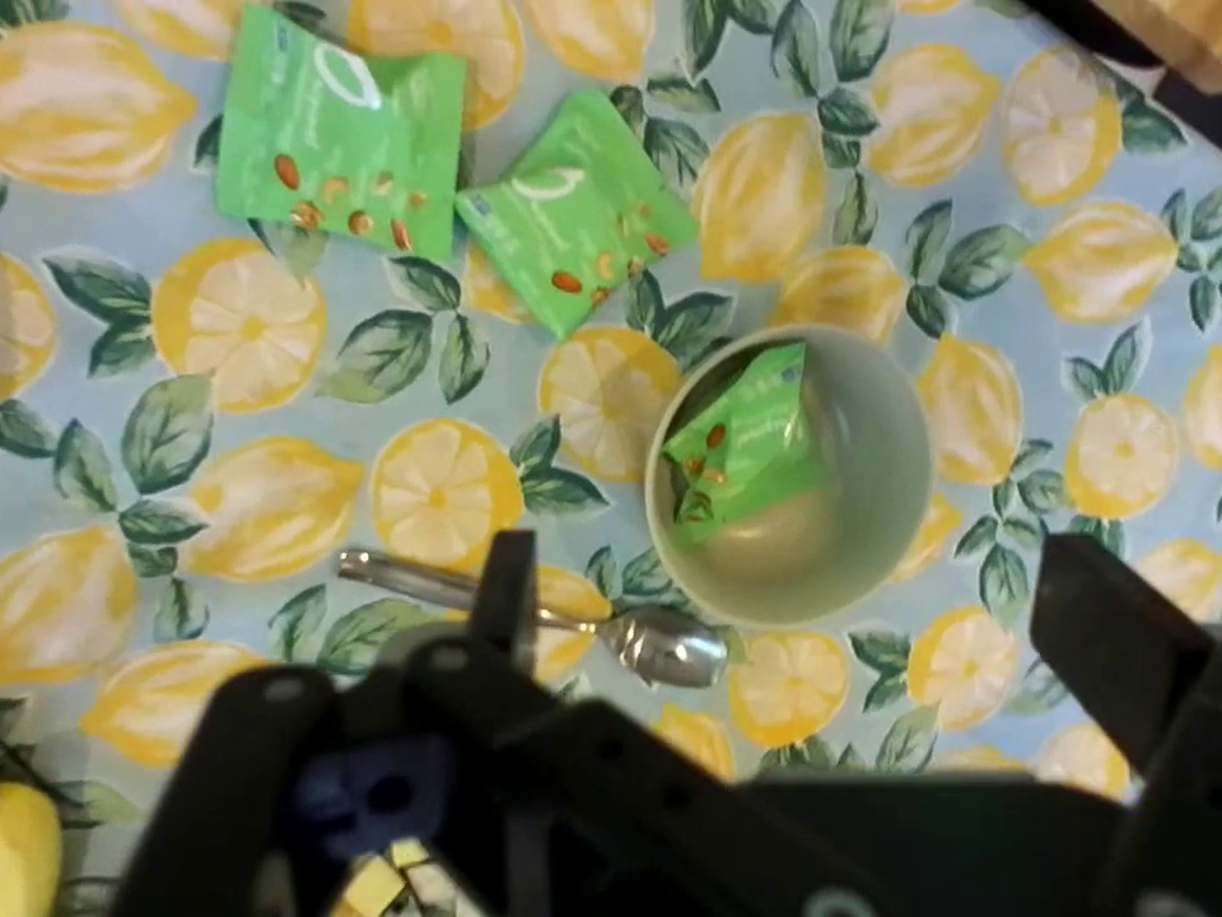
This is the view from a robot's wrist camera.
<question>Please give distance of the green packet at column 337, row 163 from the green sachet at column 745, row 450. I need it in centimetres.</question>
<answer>22.7</answer>
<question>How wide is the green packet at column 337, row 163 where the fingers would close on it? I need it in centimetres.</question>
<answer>9.8</answer>
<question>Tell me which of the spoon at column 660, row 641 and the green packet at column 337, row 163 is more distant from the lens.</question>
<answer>spoon</answer>
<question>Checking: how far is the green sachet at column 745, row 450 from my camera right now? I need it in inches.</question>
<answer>18.0</answer>
